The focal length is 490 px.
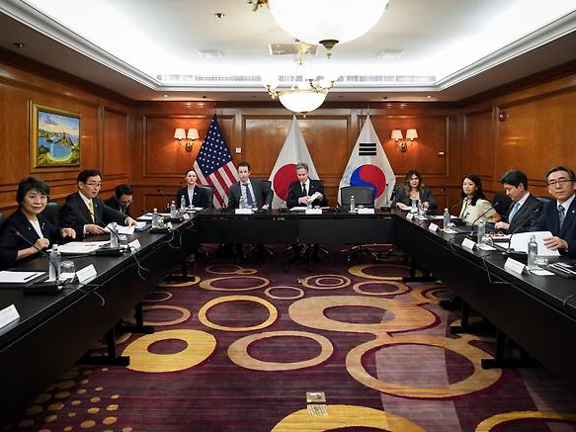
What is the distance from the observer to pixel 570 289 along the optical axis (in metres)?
2.34

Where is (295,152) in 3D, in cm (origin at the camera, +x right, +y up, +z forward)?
(14, 112, 864)

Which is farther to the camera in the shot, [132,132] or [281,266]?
[132,132]

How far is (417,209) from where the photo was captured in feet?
18.4

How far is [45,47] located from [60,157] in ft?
5.79

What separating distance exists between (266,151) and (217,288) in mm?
4176

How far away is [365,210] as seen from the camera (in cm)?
630

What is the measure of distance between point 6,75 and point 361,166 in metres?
5.51

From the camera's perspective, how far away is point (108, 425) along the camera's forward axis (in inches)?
96.7

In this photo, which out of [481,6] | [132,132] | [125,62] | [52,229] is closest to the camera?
[52,229]

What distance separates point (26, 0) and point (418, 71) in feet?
18.6

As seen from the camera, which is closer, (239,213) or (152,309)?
(152,309)

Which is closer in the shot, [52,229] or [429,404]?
[429,404]

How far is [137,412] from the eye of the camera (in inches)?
102

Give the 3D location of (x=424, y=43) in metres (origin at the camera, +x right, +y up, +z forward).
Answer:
(1.72, 2.18, 6.12)

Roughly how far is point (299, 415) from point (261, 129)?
6890 millimetres

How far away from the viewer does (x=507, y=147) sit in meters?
7.12

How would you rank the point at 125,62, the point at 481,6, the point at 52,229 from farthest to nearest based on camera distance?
1. the point at 125,62
2. the point at 481,6
3. the point at 52,229

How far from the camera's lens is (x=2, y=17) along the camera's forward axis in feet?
12.7

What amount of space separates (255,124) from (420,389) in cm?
677

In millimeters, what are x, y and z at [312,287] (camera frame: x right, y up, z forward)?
(266, -762, 5237)

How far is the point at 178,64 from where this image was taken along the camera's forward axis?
7.51 m

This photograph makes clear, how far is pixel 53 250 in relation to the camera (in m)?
2.62
